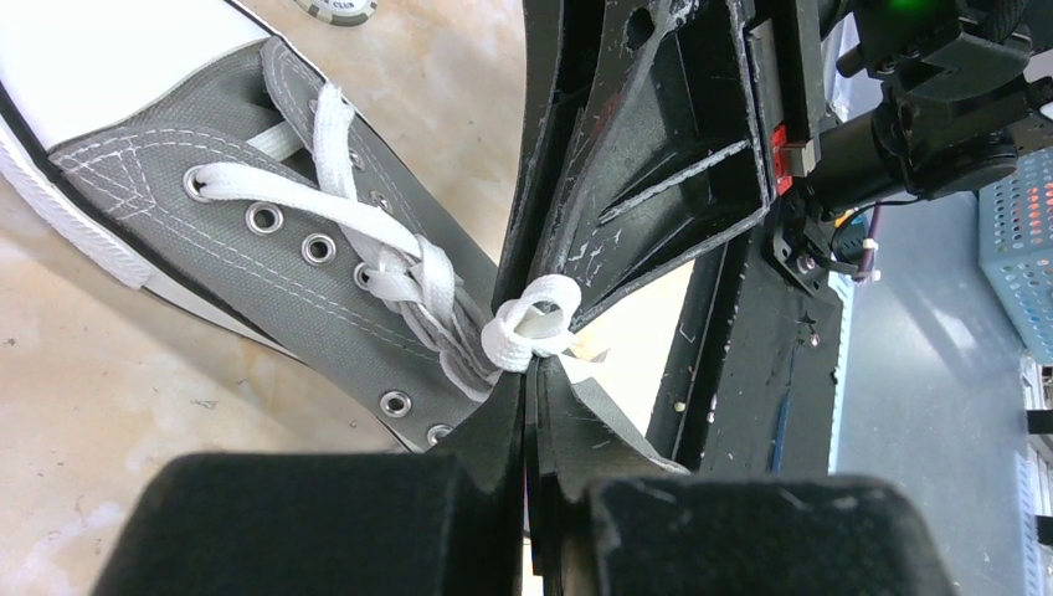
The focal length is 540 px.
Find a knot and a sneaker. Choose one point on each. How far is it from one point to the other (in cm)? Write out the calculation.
Knot: at (524, 334), depth ≈ 13.3 cm
Sneaker: at (203, 164), depth ≈ 13.7 cm
Gap across the image ≈ 9.3 cm
Depth gap = 13.7 - 13.3 = 0.4 cm
Straight-line distance = sqrt(gap across the image^2 + depth gap^2) = sqrt(9.3^2 + 0.4^2) = 9.3 cm
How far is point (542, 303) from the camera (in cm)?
13.4
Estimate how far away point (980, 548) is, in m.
0.472
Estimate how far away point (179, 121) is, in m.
0.138
